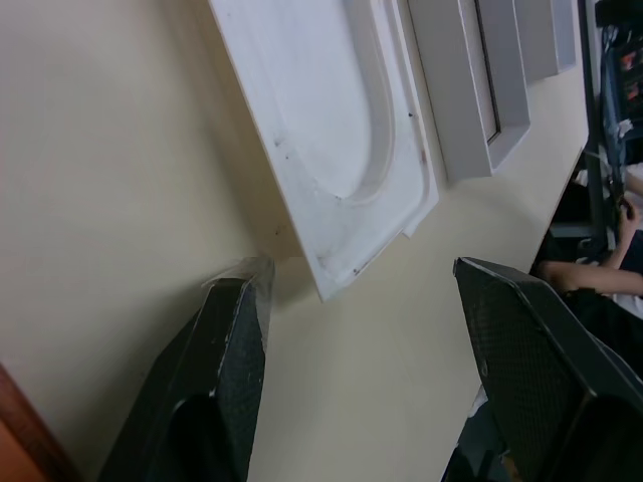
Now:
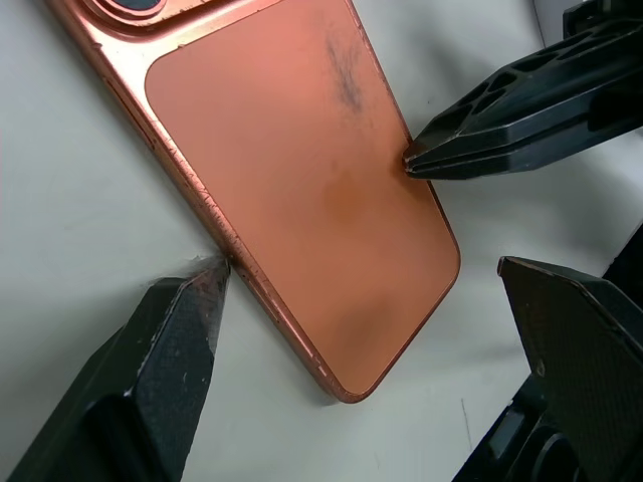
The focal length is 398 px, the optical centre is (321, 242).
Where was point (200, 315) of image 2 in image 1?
on the gripper
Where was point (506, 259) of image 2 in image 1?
on the gripper
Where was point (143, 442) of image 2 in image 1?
on the gripper
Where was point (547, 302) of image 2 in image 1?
on the gripper
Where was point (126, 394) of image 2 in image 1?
on the gripper
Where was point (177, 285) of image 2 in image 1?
on the gripper
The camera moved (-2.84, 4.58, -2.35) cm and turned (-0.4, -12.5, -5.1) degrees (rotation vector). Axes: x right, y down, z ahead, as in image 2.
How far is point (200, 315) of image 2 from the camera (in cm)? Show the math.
In image 1: it moves with the camera, so can't triangulate
Depth: about 7.9 cm
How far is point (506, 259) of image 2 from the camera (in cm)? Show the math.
In image 1: it moves with the camera, so can't triangulate
Depth: about 9.8 cm
